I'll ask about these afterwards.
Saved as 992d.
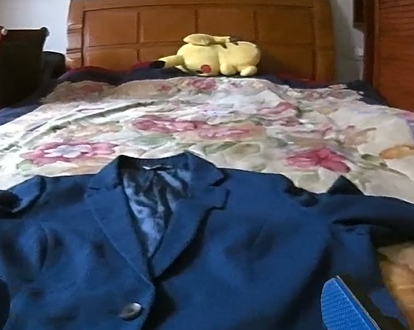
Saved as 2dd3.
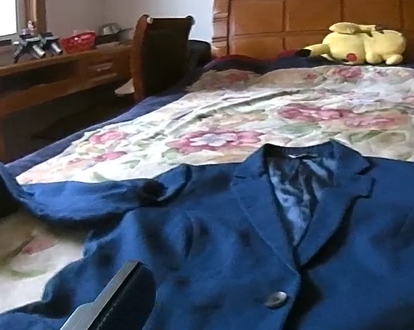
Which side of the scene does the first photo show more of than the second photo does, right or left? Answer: Right
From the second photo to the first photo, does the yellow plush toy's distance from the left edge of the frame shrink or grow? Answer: Shrink
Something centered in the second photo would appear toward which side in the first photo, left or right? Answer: Left
